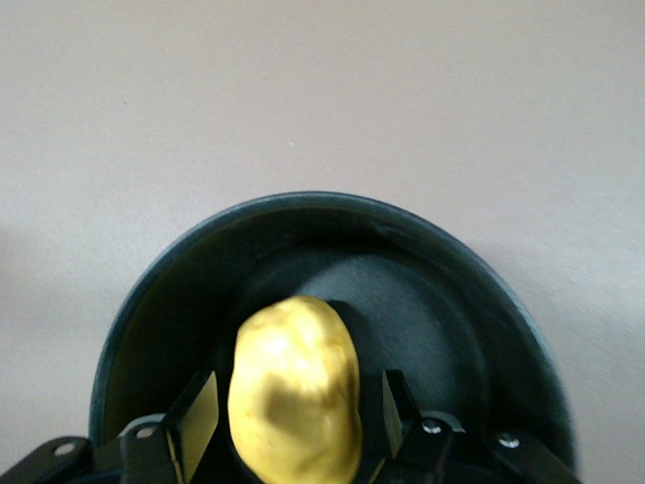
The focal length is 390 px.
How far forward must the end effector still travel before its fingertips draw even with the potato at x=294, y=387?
Counting only the direction the gripper points, the potato at x=294, y=387 is ahead of the jaw tips by 0.5 cm.

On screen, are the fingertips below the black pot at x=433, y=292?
Yes.

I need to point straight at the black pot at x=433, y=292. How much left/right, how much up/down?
Aligning the claw with the black pot at x=433, y=292 in the gripper frame takes 6.8 cm to the right and 2.9 cm up.

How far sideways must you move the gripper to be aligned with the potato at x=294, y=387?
Centering the tool tip on the potato at x=294, y=387 calls for a sideways translation of 0.2 cm to the left.

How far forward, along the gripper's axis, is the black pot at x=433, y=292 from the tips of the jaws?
Along where the gripper points, the separation between its tips and the black pot at x=433, y=292 is 4.3 cm.

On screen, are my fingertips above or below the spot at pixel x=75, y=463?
The fingertips appear above the spot at pixel x=75, y=463 in the photo.

